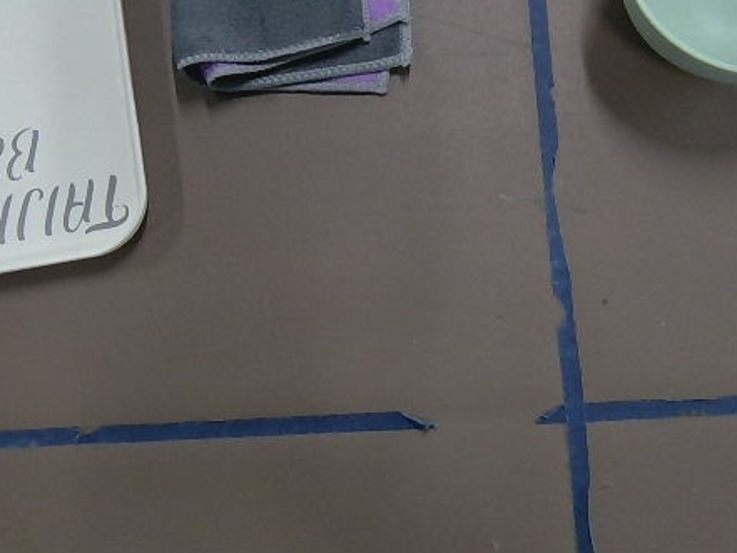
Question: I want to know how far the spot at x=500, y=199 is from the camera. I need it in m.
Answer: The distance from the camera to the spot at x=500, y=199 is 0.43 m.

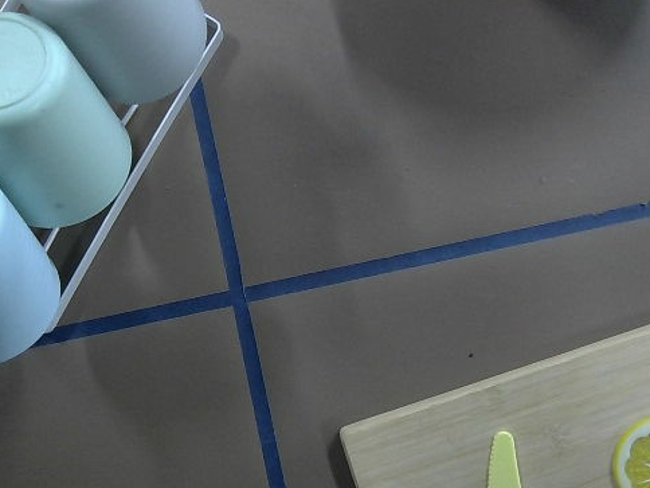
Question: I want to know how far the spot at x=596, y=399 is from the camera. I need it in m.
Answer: The distance from the camera to the spot at x=596, y=399 is 0.39 m.

